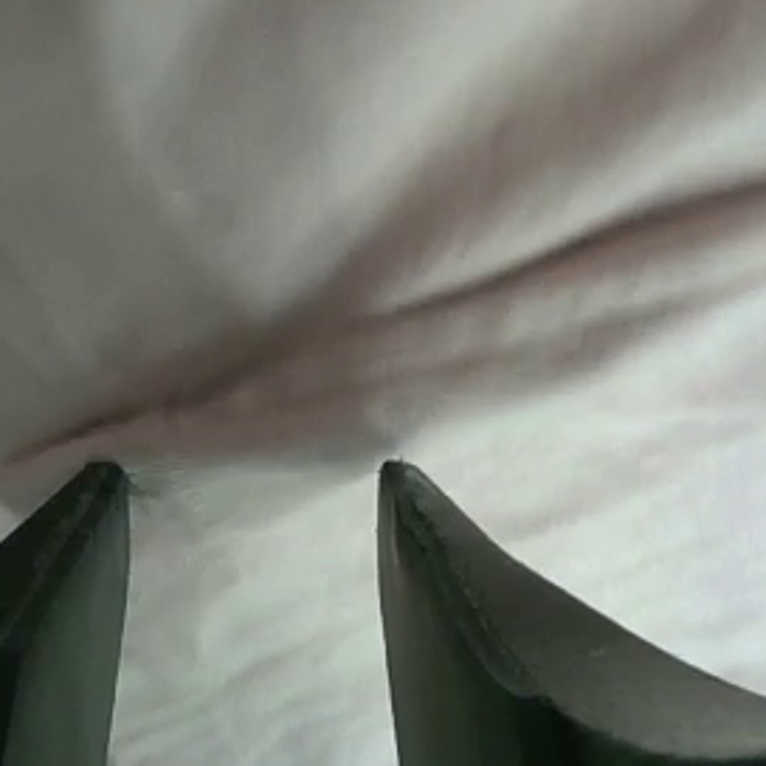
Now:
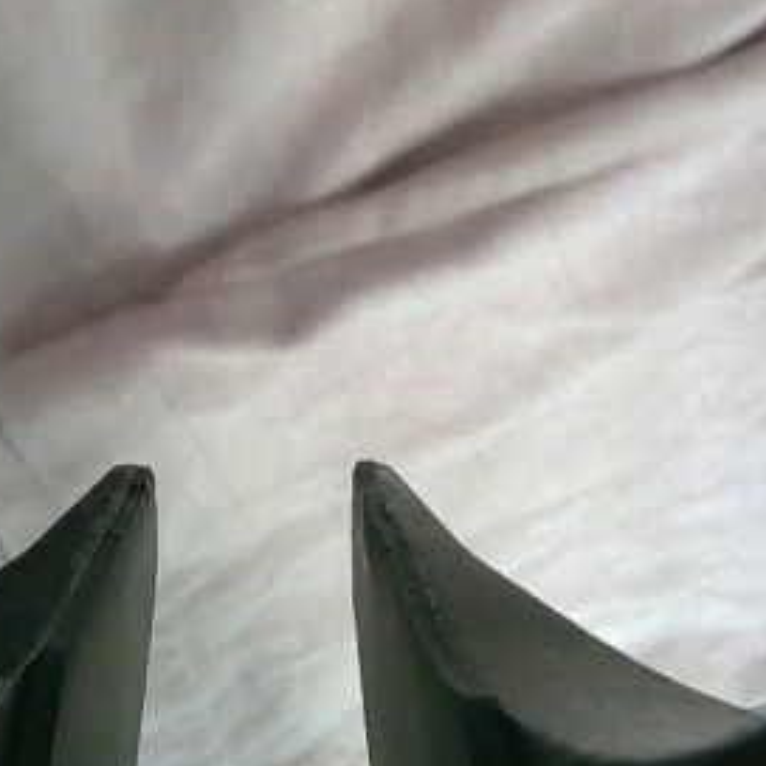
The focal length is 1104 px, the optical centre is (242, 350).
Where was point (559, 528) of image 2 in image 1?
[633, 588]
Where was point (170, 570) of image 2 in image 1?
[211, 656]
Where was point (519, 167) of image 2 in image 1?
[644, 275]
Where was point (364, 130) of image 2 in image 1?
[460, 241]
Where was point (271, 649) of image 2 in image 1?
[320, 713]
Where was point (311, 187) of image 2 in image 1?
[389, 297]
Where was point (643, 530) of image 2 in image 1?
[723, 583]
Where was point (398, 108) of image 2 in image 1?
[504, 217]
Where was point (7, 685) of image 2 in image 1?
on the gripper
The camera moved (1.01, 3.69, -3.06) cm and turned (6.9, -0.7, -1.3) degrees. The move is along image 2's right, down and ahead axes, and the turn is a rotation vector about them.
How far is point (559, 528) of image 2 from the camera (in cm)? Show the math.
In image 1: (633, 588)
Lens distortion: small
Without the rotation = (633, 588) rotated by (-6.9, 0.7, 1.3) degrees = (655, 742)
Disparity in y = 742 - 528 = 214 px
Pixels from centre = 742 - 350 = 392 px
Depth = (focal length · move down - pixels from centre · move ahead) / disparity = (1104 · 3.69 - 392 · (-3.06)) / 214 = (4073.76 - (-1199.52)) / 214 = 5273.28 / 214 = 24.6 cm
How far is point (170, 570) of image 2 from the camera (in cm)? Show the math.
In image 1: (211, 656)
Lens distortion: small
Without the rotation = (211, 656) rotated by (-6.9, 0.7, 1.3) degrees = (215, 804)
Disparity in y = 804 - 570 = 234 px
Pixels from centre = 804 - 350 = 454 px
Depth = (focal length · move down - pixels from centre · move ahead) / disparity = (1104 · 3.69 - 454 · (-3.06)) / 234 = (4073.76 - (-1389.24)) / 234 = 5463 / 234 = 23.3 cm
